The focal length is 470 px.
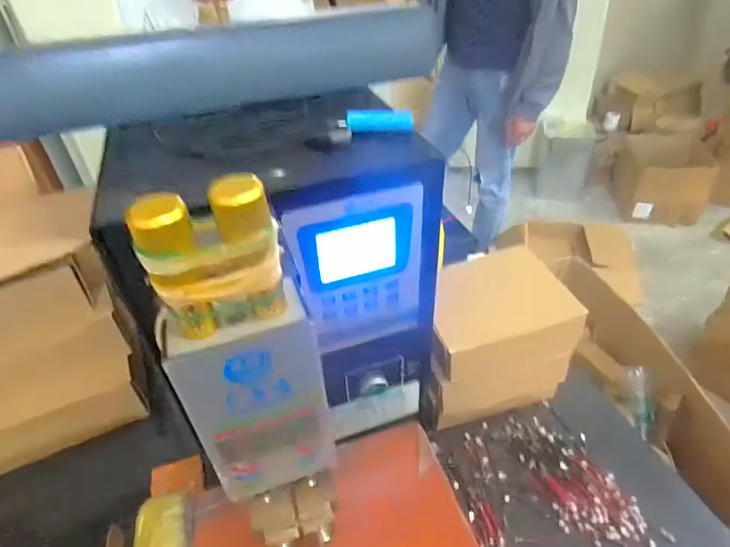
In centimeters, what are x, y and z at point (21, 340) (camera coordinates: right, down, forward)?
(-49.2, 9.7, 67.7)

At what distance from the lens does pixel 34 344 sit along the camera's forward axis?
2.282 ft

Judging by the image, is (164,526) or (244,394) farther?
(164,526)

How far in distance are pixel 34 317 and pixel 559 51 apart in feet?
4.16

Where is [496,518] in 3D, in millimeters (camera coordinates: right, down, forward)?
(137, 255, 486)

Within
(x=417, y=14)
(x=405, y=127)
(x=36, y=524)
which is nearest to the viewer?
(x=405, y=127)

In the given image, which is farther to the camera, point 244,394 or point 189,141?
point 189,141

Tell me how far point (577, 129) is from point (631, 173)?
0.35m

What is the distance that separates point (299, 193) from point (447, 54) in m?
1.37

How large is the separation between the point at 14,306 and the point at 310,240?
0.56 metres

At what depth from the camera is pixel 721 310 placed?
1.27 m

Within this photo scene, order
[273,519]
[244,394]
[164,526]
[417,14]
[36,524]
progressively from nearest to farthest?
[244,394], [273,519], [164,526], [417,14], [36,524]

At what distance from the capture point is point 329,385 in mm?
450

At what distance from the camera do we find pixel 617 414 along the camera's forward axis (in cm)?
99.9

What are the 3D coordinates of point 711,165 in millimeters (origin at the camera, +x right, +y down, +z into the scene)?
(1334, -417, 1775)

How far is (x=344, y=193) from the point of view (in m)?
0.32

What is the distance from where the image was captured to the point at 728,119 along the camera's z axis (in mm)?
1775

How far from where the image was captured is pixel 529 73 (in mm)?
1223

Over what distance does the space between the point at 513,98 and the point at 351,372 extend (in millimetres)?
1105

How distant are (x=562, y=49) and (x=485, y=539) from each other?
1162 millimetres

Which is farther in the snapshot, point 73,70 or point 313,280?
point 73,70

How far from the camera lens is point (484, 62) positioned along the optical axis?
1.39 m

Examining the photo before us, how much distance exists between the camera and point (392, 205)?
346 millimetres
